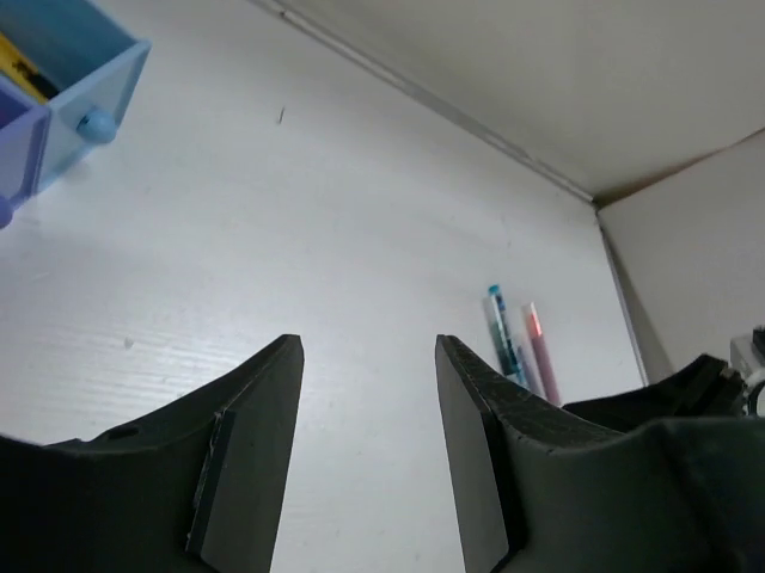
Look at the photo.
the depth at the blue pen at pixel (508, 361)? Reply in plain English.
=> Close to 18.2 in.
From the tips of the fingers, how far is it to the yellow pen at pixel (25, 74)? Reply in plain English.
=> Looks like 10.6 in.
What left-right shift would put the TCP in line with the blue pen at pixel (508, 361)? Reply in plain English.
=> Close to 5.0 in right.
